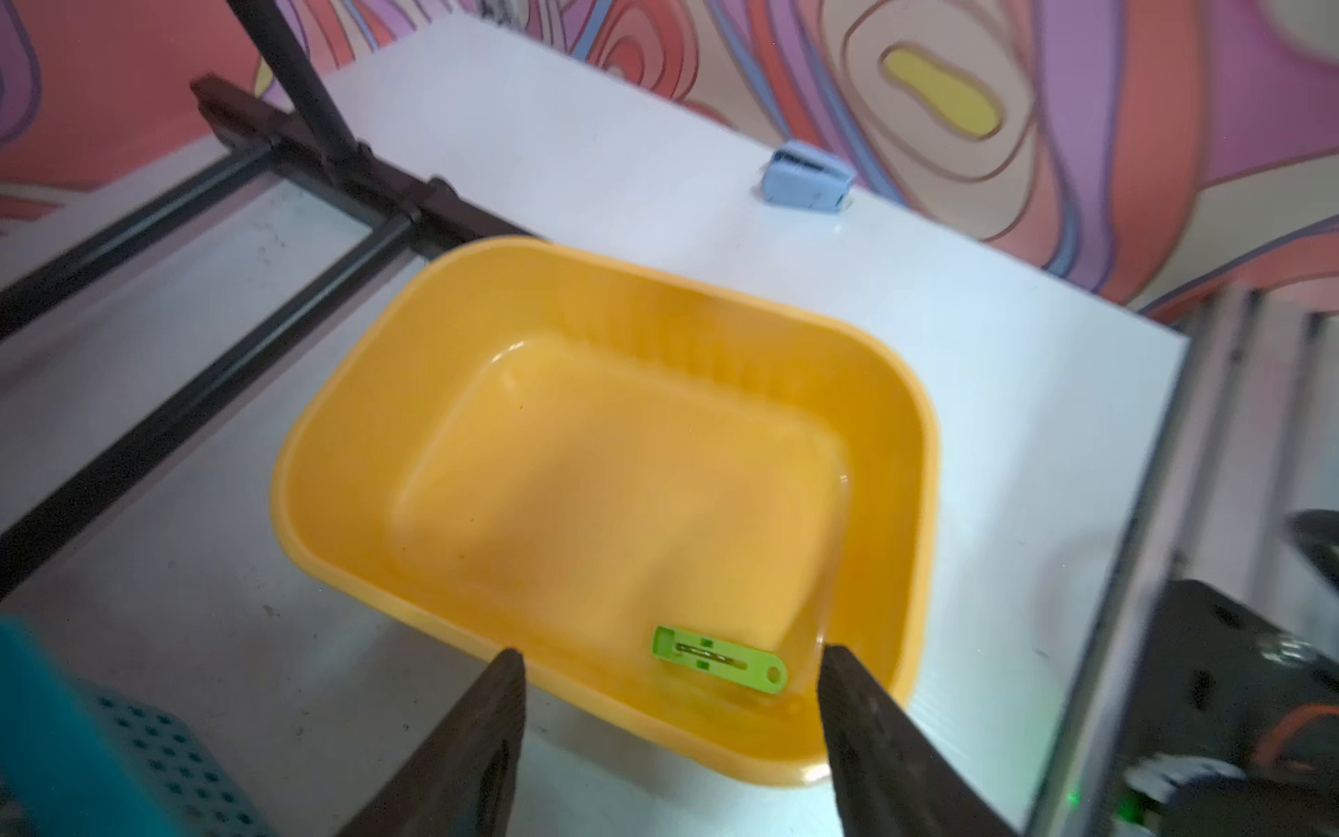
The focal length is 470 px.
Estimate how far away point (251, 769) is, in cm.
18.7
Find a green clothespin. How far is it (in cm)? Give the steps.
Pixel: (718, 659)
Opposite edges: (652, 640), (789, 679)
Apparent size = √((789 - 652)² + (679 - 640)²) = 142 px
Physical size ≈ 5.5 cm
Distance from the camera = focal length × physical size / apparent size = 470 × 5.5 / 142 = 18.2 cm
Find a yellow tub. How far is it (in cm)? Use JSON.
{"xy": [340, 464], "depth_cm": 19.9}
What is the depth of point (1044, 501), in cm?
23.2
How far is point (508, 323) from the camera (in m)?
0.265
